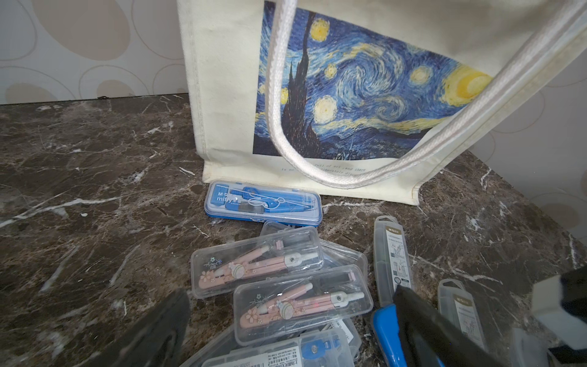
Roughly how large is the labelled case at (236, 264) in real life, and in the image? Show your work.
Actual size ≈ 13.7 cm
Endpoints: (191, 276), (319, 244)
Size in the image = √((319 - 191)² + (276 - 244)²) = 132 px
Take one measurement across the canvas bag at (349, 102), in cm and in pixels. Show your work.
Actual size ≈ 34.8 cm
Endpoints: (190, 102), (523, 102)
Size in the image = 523 - 190 = 333 px
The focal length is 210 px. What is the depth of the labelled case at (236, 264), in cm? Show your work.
Distance = focal length × actual size / size in the image = 210 × 13.7 / 132 = 21.8 cm
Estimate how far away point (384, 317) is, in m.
0.205
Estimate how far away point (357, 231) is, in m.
0.302
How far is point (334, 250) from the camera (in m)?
0.258
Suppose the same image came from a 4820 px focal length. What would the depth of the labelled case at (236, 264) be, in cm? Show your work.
Distance = focal length × actual size / size in the image = 4820 × 13.7 / 132 = 500.3 cm
